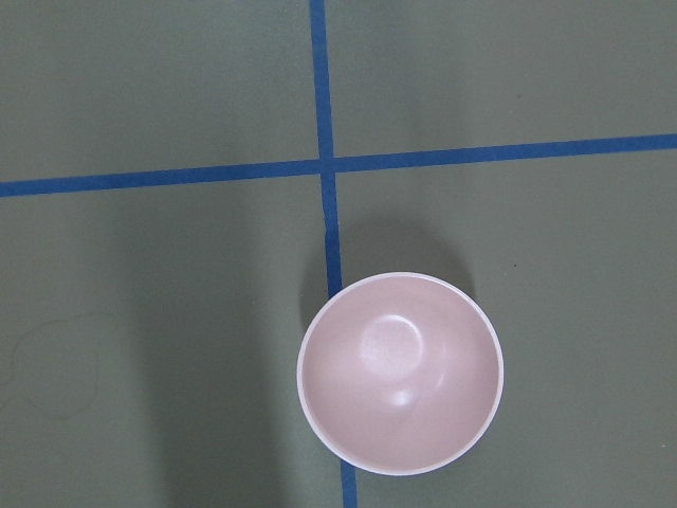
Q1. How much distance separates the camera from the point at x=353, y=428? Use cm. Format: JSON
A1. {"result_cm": 31.4}

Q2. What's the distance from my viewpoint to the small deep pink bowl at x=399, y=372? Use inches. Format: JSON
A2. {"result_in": 13.5}

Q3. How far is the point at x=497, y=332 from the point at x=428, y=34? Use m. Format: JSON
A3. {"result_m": 0.215}

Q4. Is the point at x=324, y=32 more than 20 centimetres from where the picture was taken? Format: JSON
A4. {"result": true}

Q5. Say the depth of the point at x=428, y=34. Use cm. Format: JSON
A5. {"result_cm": 33.6}

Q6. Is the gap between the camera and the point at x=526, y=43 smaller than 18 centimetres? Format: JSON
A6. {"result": false}

